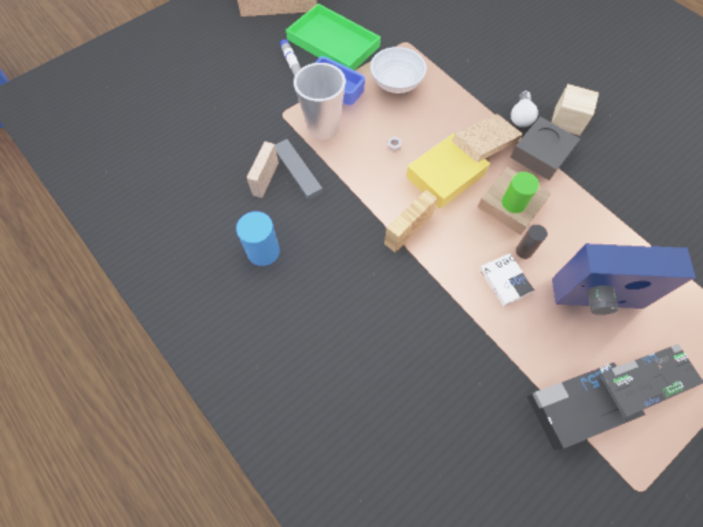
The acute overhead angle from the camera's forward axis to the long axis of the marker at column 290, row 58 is 22°.
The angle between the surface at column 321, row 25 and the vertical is 89°.
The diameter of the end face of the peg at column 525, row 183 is 3 cm.
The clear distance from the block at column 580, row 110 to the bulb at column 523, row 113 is 3 cm.
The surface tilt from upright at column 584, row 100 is 90°.
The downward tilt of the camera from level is 65°.
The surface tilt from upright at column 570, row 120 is 0°.
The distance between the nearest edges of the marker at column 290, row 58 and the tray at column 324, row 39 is 1 cm.
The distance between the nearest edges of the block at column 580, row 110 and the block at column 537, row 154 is 2 cm.
